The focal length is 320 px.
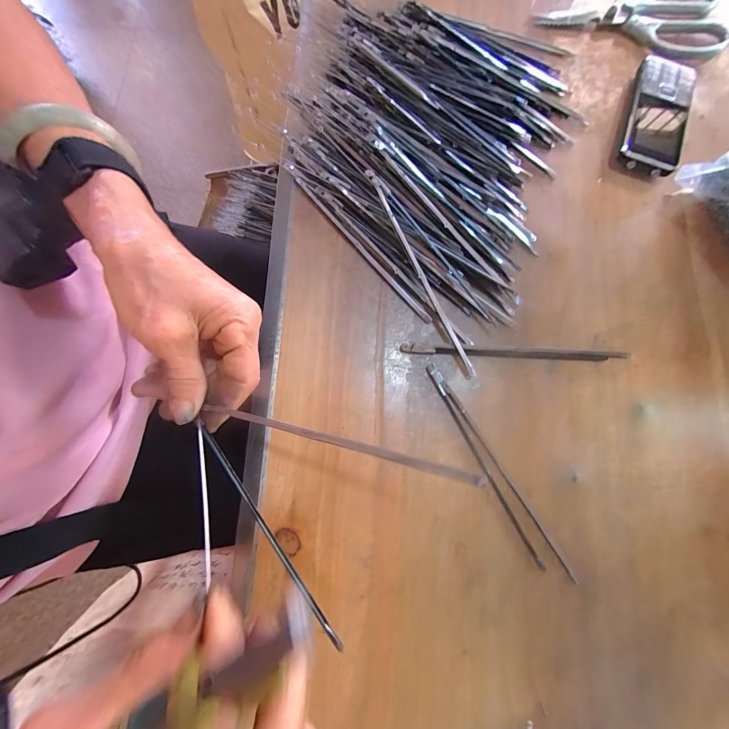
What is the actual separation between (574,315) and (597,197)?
123mm

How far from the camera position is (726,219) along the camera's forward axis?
0.950 feet

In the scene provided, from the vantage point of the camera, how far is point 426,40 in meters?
0.303

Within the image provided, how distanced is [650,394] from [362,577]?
0.275m

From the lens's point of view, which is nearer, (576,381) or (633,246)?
(576,381)

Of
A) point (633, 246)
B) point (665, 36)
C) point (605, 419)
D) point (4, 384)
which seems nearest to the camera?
point (4, 384)

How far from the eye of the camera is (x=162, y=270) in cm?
17.2

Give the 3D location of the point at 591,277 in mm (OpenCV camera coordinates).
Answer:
(201, -77, 282)

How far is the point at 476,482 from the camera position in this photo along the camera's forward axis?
0.804 feet

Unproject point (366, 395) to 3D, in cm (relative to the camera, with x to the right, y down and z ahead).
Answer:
(0.1, 2.5, 25.5)

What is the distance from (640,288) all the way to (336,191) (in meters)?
0.281

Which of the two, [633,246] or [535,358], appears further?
[633,246]

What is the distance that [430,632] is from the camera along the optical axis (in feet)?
0.730

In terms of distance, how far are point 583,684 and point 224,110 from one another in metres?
1.432

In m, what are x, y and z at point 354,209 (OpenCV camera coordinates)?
(-0.008, -0.133, 0.273)

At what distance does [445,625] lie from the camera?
0.224 metres

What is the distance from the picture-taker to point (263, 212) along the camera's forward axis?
2.788 feet

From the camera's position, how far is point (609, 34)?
335mm

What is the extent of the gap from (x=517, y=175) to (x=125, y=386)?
393 millimetres

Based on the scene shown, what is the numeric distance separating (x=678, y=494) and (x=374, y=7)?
51.3 cm

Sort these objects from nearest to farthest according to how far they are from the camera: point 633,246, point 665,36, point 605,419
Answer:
point 605,419, point 633,246, point 665,36

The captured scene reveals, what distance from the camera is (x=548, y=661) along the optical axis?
0.221 m
